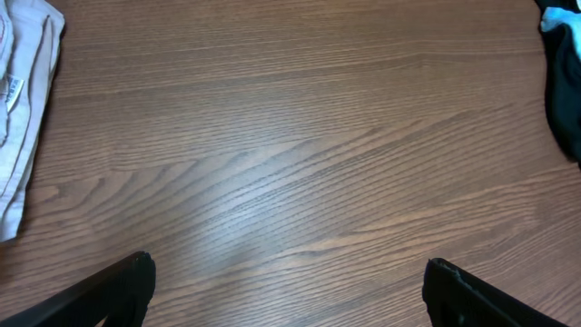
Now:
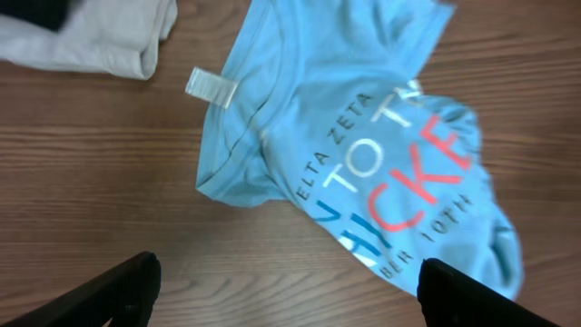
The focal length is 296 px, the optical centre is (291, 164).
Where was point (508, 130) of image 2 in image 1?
[408, 209]
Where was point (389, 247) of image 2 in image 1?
out of view
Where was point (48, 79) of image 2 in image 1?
out of view
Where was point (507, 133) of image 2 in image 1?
[408, 212]
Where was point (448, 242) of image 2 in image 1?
out of view
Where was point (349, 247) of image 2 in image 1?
out of view
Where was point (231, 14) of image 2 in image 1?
[99, 185]
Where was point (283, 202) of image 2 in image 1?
out of view
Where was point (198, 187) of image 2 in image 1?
out of view
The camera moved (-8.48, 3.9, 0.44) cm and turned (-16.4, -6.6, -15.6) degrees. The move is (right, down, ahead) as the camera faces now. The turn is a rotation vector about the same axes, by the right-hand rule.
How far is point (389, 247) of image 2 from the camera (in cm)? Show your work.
Match in image 1: out of view, so can't triangulate
Estimated depth ≈ 31.0 cm
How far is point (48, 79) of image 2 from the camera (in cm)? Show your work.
Match in image 1: out of view, so can't triangulate
Estimated depth ≈ 27.1 cm
